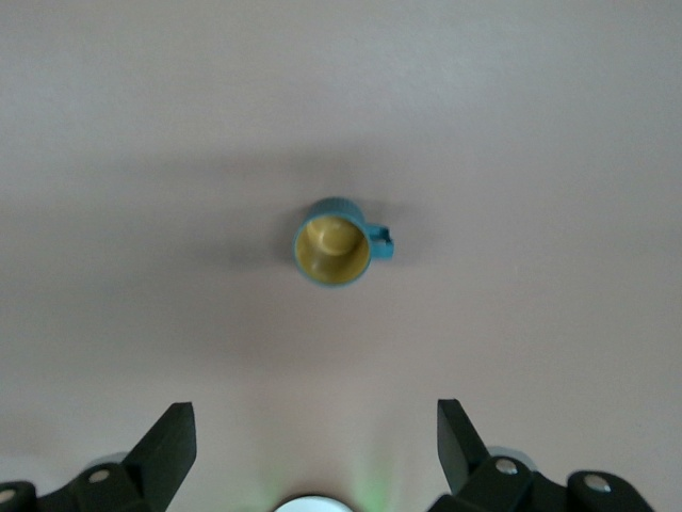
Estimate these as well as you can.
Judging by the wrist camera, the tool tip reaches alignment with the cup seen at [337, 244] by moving up.
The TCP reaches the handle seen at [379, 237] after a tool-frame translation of 5.8 cm to the right, 4.5 cm up and 34.3 cm forward.
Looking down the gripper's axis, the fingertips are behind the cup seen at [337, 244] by 36.4 cm.
